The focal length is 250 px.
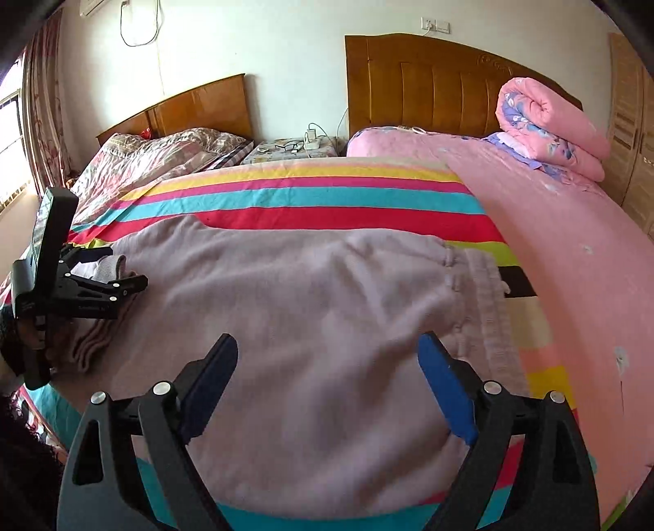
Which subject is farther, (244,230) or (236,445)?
(244,230)

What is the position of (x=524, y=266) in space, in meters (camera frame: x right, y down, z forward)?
(0.359, -0.006, 0.363)

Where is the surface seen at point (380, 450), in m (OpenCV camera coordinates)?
(0.027, 0.097, 0.108)

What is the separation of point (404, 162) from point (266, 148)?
3.592 ft

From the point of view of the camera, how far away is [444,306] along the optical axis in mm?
165

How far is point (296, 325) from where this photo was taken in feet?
0.57

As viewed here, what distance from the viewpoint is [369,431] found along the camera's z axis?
11.7 centimetres

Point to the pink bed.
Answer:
(572, 253)

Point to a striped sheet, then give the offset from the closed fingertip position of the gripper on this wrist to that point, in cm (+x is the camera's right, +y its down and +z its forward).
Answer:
[311, 192], offset (-3.0, -15.3, 23.8)

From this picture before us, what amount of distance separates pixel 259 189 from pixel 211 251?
0.18 m

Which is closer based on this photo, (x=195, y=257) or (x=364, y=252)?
(x=364, y=252)

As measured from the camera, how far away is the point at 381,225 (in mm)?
296

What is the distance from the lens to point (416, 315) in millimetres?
163

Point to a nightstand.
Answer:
[286,149]

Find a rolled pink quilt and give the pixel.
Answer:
(552, 127)

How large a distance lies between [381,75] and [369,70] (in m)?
0.07

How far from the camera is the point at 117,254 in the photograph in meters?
0.28

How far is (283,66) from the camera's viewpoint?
1127 mm

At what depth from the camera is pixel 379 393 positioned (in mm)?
132

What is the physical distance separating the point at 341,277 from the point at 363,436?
12.0cm

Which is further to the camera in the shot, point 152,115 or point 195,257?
point 152,115
